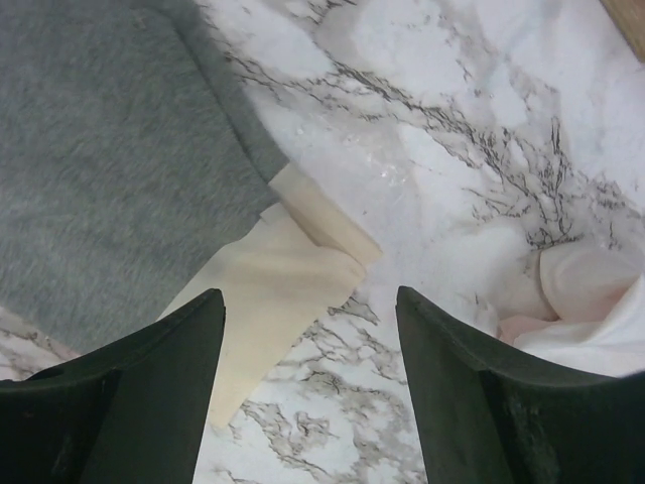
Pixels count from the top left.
When point (365, 347) and point (60, 232) are compared by distance to the camera, the closer is point (60, 232).
When point (324, 29) and point (277, 387) are compared by distance to the camera, the closer is point (324, 29).
When point (402, 204) and point (627, 300) are compared by distance to the camera, the closer is point (627, 300).
Relative to the camera, point (147, 269) sits at a depth of 21.5 cm.
